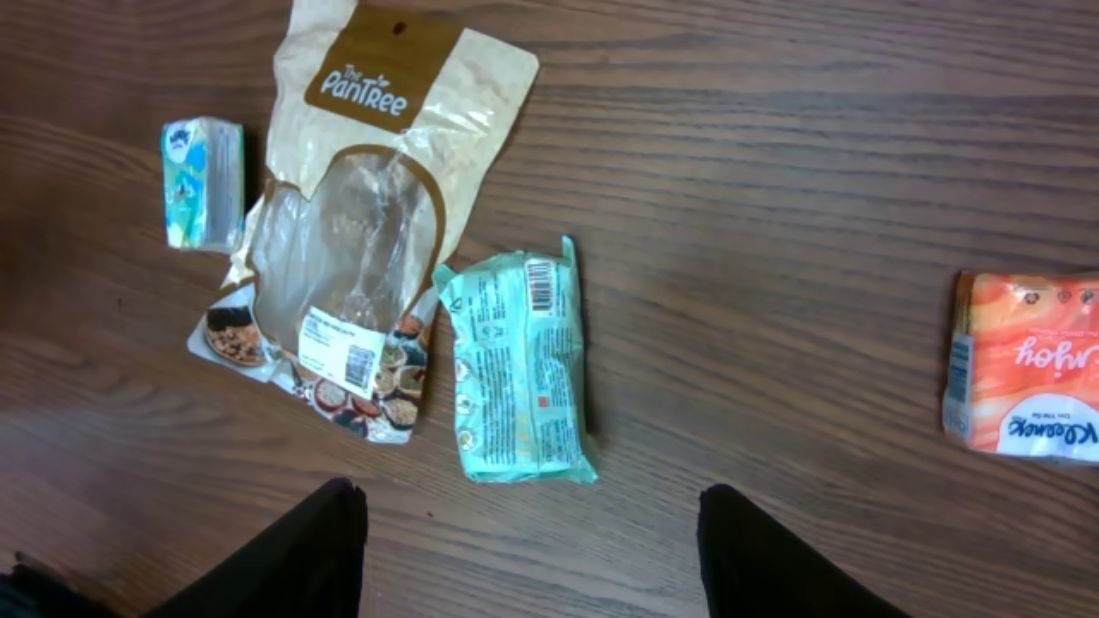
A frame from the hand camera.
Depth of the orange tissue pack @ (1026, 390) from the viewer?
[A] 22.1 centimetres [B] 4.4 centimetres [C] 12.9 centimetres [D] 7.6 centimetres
A
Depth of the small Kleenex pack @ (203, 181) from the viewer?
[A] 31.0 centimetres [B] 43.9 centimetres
A
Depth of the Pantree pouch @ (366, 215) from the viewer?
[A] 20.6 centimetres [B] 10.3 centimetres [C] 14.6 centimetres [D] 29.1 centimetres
D
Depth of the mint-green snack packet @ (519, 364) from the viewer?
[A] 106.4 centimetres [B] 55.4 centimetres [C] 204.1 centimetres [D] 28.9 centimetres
D
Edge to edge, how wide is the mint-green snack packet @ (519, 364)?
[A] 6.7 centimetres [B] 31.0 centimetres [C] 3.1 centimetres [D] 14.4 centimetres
A
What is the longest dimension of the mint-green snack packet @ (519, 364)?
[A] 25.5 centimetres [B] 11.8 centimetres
B
